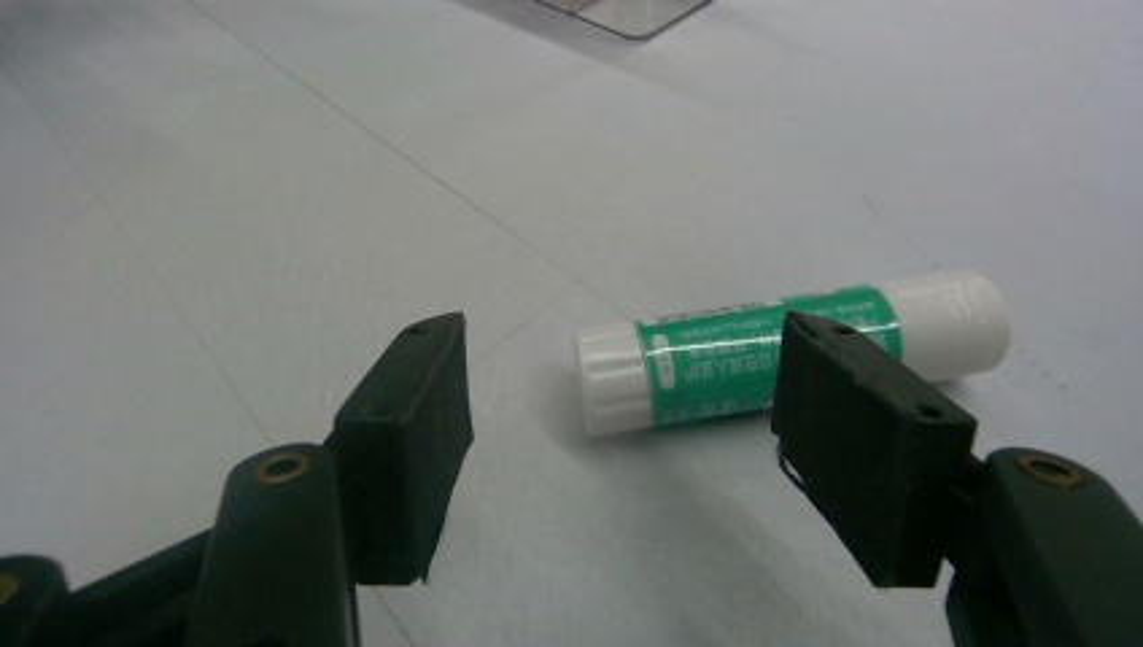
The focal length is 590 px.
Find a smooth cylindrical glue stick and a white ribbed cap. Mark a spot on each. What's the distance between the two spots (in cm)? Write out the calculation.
Smooth cylindrical glue stick: at (683, 367), depth ≈ 12.9 cm
White ribbed cap: at (607, 349), depth ≈ 13.1 cm
Offset across the image ≈ 1.7 cm
Depth offset = 13.1 - 12.9 = 0.2 cm
Total distance = sqrt(offset across the image^2 + depth offset^2) = sqrt(1.7^2 + 0.2^2) = 1.7 cm
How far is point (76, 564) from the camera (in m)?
0.136
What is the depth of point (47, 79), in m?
0.278
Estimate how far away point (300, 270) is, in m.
0.188
